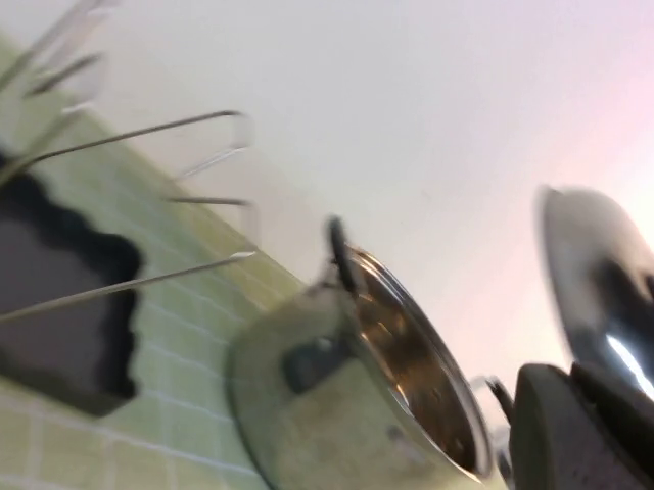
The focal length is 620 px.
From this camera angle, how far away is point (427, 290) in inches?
33.41

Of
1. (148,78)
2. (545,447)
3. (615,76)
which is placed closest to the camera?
(545,447)

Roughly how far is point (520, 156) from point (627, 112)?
0.126 m

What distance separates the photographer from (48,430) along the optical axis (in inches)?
13.77

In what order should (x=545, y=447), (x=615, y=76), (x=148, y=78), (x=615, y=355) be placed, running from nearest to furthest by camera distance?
1. (x=545, y=447)
2. (x=615, y=355)
3. (x=148, y=78)
4. (x=615, y=76)

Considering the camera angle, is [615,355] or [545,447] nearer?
[545,447]

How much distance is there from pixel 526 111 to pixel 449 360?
291mm

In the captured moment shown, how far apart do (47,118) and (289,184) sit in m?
0.253

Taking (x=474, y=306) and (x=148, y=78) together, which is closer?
(x=148, y=78)

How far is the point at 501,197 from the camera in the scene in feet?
2.478

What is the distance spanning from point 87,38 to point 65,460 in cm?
36.6

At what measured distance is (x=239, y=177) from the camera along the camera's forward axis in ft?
2.179

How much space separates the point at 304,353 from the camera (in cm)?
45.5

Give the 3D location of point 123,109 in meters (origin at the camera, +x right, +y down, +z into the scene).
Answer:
(-0.190, -0.135, 0.589)

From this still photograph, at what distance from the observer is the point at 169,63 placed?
56.7 cm

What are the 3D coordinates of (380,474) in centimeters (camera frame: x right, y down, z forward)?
(4.0, 15.5, 43.1)

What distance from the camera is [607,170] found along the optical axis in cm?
75.9

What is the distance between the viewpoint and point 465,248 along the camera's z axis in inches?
31.68

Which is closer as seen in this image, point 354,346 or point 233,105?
point 354,346

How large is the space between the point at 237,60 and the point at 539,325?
25.19 inches

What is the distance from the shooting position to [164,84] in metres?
0.579

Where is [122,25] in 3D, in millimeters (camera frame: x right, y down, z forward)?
(-173, -196, 536)
